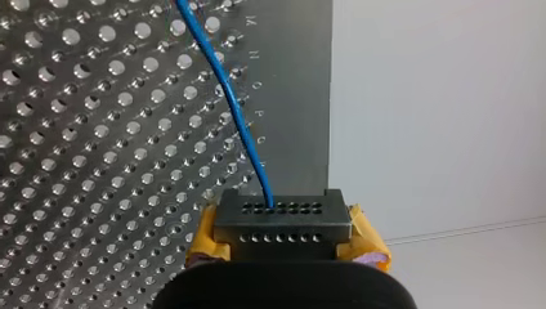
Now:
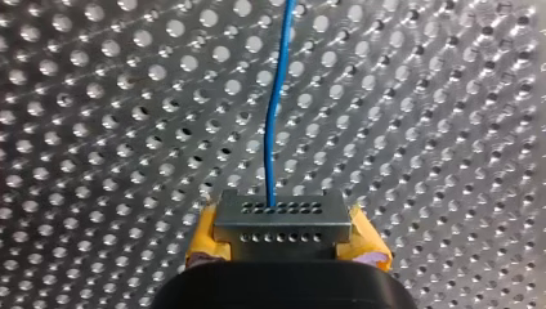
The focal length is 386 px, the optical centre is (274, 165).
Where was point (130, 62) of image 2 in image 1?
out of view
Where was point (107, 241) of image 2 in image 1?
out of view
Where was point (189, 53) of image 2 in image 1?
out of view
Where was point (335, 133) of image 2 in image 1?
[71, 170]
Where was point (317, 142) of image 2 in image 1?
[53, 175]
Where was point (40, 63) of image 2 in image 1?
out of view
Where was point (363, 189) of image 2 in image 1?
[105, 219]
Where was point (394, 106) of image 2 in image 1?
[127, 154]
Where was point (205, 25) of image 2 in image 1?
out of view
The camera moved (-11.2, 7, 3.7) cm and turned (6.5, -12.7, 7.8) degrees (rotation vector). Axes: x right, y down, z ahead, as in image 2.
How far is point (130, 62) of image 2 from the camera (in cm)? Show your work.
Same point in image 1: out of view, so can't triangulate
Estimated depth ≈ 22.9 cm
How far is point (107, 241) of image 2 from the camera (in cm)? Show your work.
Same point in image 1: out of view, so can't triangulate
Estimated depth ≈ 28.1 cm
